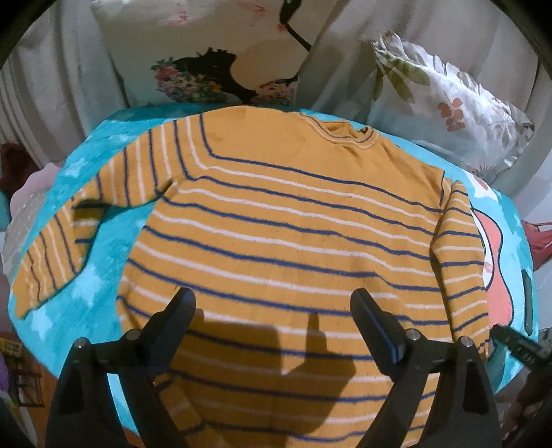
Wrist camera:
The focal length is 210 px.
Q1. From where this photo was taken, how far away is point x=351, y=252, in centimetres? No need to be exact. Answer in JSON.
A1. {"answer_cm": 21}

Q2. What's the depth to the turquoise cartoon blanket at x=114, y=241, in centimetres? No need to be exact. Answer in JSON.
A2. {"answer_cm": 20}

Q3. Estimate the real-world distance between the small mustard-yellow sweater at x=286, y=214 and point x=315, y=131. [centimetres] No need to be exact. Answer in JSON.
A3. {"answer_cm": 16}

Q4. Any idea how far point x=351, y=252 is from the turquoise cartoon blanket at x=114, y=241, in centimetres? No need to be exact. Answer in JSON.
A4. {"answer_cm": 27}

